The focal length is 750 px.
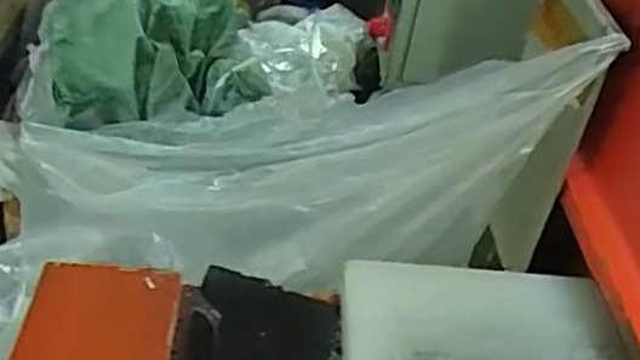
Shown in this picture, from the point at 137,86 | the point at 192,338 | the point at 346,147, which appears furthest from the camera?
the point at 137,86

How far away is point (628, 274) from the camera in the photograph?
56.3 centimetres

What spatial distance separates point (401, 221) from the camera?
2.090 ft

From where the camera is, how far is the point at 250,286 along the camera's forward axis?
605 mm

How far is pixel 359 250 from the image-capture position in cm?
65.6

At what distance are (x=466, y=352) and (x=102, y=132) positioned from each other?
484mm

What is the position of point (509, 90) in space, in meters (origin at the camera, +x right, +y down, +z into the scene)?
(0.154, -0.073, 0.601)

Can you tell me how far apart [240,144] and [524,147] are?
0.990 feet

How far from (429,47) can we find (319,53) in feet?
0.77

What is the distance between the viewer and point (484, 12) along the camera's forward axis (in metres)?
1.12

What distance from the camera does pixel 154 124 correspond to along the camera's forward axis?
856 mm

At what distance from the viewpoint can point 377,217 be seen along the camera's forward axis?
63.1 cm

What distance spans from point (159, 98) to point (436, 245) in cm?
66.3

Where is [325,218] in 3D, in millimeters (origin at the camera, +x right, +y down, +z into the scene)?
(5, 33, 640)

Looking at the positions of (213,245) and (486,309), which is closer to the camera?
(486,309)

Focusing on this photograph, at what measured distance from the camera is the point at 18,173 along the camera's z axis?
114.9 centimetres

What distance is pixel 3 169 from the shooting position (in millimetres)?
1169

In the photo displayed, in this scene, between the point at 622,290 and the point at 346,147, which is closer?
the point at 622,290

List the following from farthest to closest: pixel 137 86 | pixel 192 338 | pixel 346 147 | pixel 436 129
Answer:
pixel 137 86 → pixel 346 147 → pixel 436 129 → pixel 192 338

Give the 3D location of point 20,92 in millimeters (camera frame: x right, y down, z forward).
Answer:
(-536, -156, 1343)

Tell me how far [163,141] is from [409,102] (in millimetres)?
283

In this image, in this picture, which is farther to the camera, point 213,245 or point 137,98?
point 137,98

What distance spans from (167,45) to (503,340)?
82.5cm
